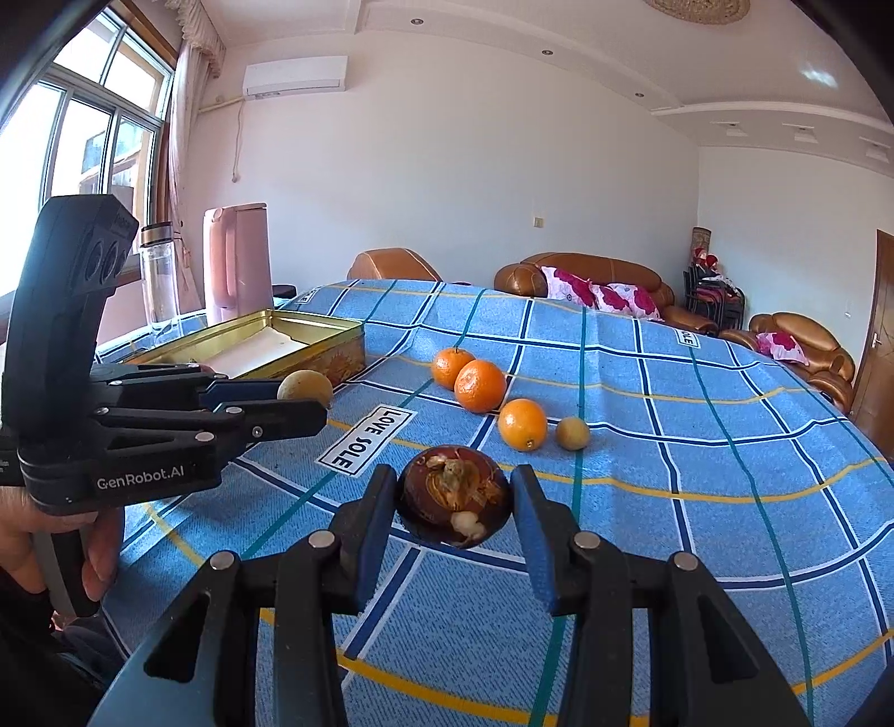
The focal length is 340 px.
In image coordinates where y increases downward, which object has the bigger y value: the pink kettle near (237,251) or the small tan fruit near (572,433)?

The small tan fruit.

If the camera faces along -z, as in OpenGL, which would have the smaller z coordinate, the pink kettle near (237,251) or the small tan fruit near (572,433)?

The pink kettle.

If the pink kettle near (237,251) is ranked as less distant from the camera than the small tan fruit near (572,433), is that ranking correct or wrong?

Wrong.

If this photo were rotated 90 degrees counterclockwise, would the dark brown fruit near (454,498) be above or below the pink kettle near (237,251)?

Above.

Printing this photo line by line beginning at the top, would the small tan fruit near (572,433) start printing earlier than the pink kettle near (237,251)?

No.

